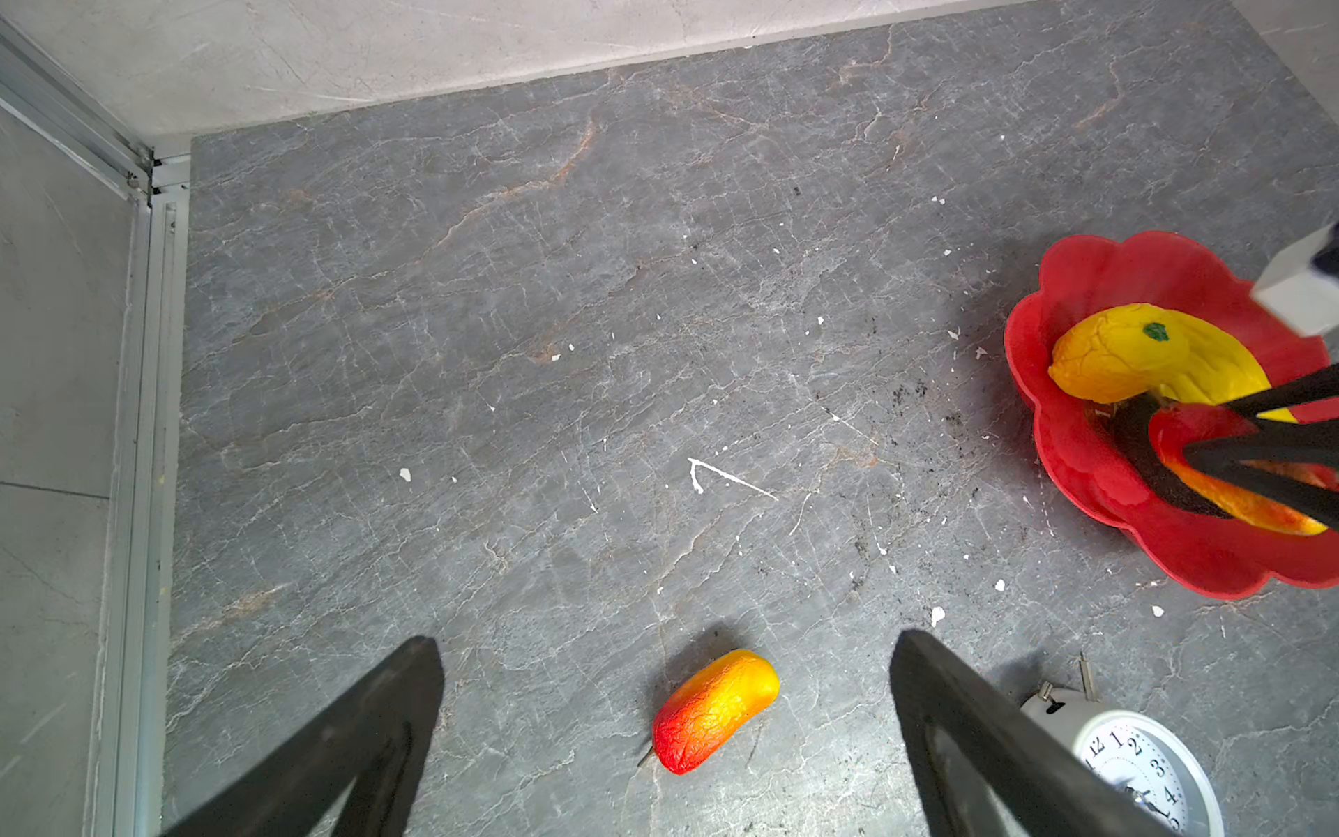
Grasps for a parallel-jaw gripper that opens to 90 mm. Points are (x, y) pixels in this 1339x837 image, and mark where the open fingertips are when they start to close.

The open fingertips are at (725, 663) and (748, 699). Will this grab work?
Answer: No

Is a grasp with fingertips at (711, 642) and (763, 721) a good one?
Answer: Yes

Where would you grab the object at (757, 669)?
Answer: [[685, 654], [739, 750]]

